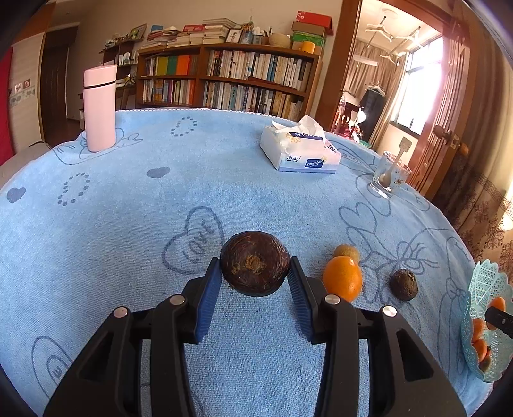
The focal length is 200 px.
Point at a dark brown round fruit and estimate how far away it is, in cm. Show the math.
Pixel: (255, 261)
Endpoints: (220, 255), (287, 271)
Span in pixels = √((287 − 220)² + (271 − 255)²) = 69 px
Real span ≈ 4.0 cm
Distance from the camera = focal length × real span ÷ span in pixels = 200 × 4.0 ÷ 69 = 11.6 cm
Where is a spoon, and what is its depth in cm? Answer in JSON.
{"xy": [385, 178], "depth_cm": 31.8}
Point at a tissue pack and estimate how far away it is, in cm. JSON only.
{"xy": [291, 151], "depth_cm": 28.5}
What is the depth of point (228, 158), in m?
0.299
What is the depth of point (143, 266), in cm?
14.4
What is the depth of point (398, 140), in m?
2.864
